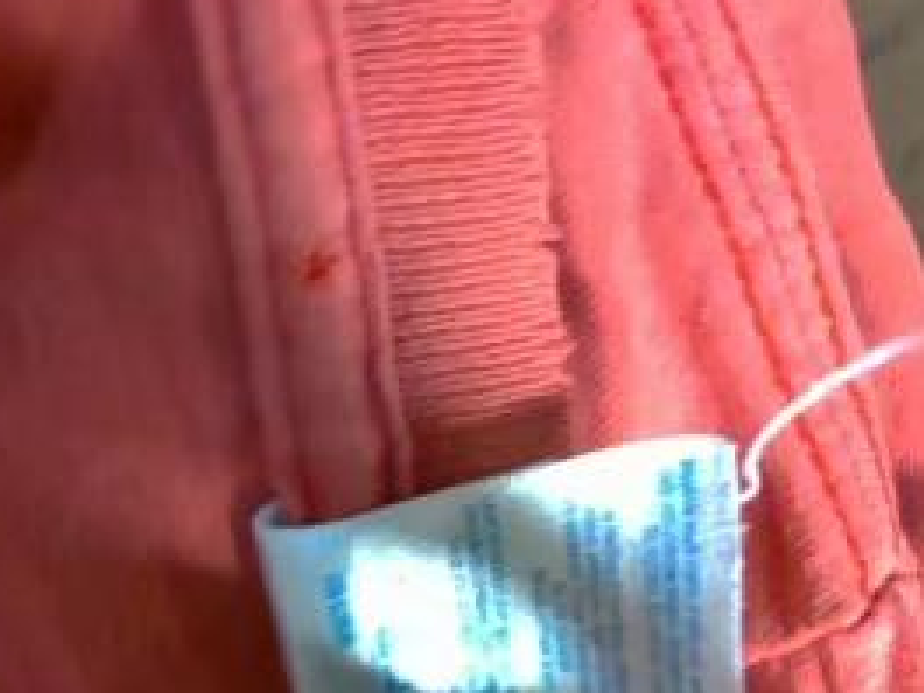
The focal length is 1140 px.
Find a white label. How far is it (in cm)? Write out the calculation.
Location: (509, 614)
Edges: (289, 660), (739, 616)
Span in the image = sqrt((739 - 289)^2 + (660 - 616)^2) = 452 px
Physical span ≈ 3.5 cm
Depth = focal length * physical span / span in the image = 1140 * 3.5 / 452 = 8.8 cm
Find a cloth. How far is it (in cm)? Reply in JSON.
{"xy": [169, 148], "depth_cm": 7.8}
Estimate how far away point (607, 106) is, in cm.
9.2
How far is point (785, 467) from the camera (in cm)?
10.0
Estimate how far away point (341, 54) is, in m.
0.079
